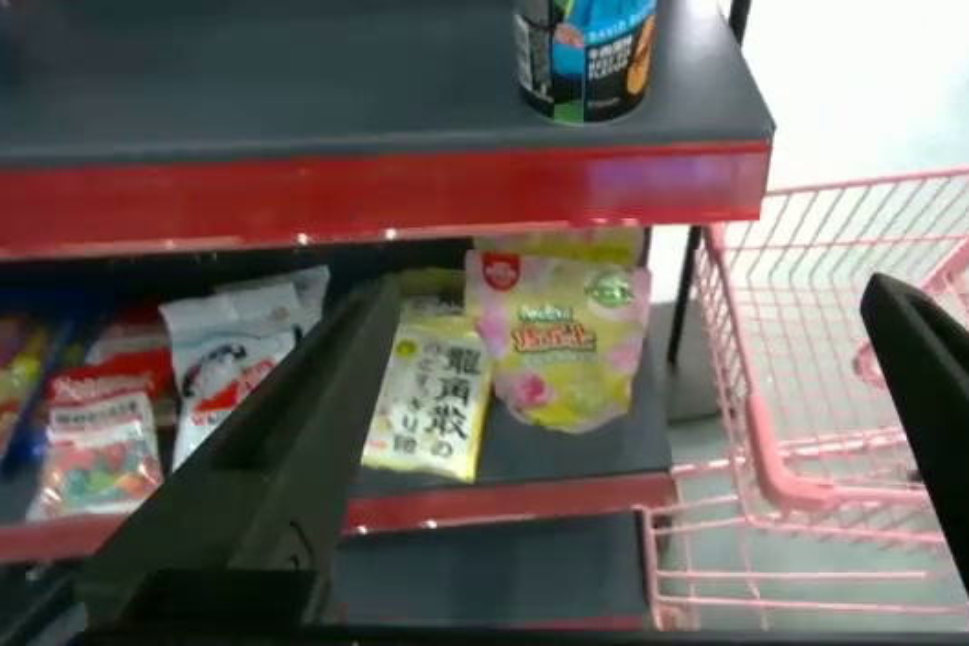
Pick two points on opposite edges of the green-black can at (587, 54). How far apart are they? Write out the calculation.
Actual size ~ 5.9 cm
Edges: (520, 54), (650, 54)
Size in the image = 650 - 520 = 130 px
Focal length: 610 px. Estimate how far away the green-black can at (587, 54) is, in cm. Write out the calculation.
Distance = focal length * actual size / size in the image = 610 * 5.9 / 130 = 27.7 cm
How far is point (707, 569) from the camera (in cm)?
104.8
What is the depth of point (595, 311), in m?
0.547
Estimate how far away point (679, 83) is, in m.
0.310
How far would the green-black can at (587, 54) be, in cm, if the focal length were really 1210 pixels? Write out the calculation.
Distance = focal length * actual size / size in the image = 1210 * 5.9 / 130 = 54.9 cm
